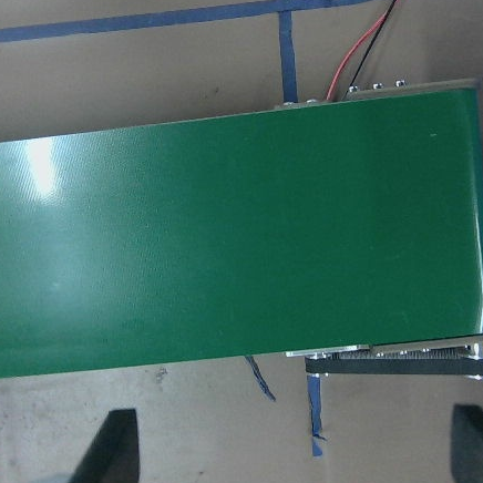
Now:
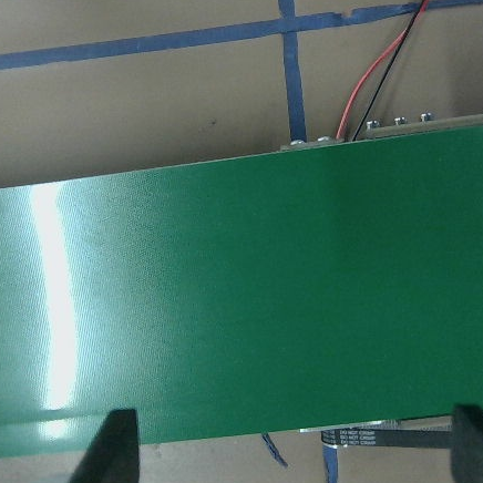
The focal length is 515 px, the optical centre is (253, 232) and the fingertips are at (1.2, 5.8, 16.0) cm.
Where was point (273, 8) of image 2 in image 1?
out of view
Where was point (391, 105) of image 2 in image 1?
[375, 75]
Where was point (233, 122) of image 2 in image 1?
[233, 90]
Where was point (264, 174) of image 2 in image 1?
[259, 128]
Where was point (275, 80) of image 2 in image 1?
[271, 53]
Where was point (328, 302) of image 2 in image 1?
[312, 241]
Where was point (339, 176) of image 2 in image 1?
[325, 131]
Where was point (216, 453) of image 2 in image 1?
[212, 388]
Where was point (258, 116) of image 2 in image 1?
[256, 85]
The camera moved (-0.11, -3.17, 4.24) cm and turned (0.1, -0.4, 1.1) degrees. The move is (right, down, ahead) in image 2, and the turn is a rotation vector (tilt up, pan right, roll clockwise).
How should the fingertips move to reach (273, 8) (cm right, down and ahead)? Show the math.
In image 1: out of view, so can't triangulate
Depth: about 33.6 cm
Right of the camera = (x - centre x) * depth / focal length = (273 - 253) * 33.6 / 515 = 1.3 cm
Down from the camera = (y - centre y) * depth / focal length = (8 - 232) * 33.6 / 515 = -14.6 cm
Offset = (right, down, depth) - fingertips = (1.3, -14.6, 33.6) - (1.2, 5.8, 16.0) = (0.1, -20.4, 17.6) cm
Is that point where the fingertips would close? no
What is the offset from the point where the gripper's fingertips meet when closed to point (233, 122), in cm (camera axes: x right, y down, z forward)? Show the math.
In image 1: (233, 90)
Lens distortion: small
With the camera's turn undone = (233, 90) rotated by (-0.1, 0.4, -1.1) degrees = (234, 91)
Parallax in y = 91 - 122 = -31 px
Pixels from centre = 91 - 232 = -141 px
Depth = (focal length * move down - pixels from centre * move ahead) / parallax = (515 * (-3.17) - (-141) * 4.24) / (-31) = (-1632.55 - (-597.84)) / (-31) = -1034.71 / (-31) = 33.4 cm
Right of the camera = (x - centre x) * depth / focal length = (233 - 253) * 33.4 / 515 = -1.3 cm
Down from the camera = (y - centre y) * depth / focal length = (122 - 232) * 33.4 / 515 = -7.1 cm
Offset = (right, down, depth) - fingertips = (-1.3, -7.1, 33.4) - (1.2, 5.8, 16.0) = (-2.5, -12.9, 17.4) cm
Is that point where the fingertips would close? no
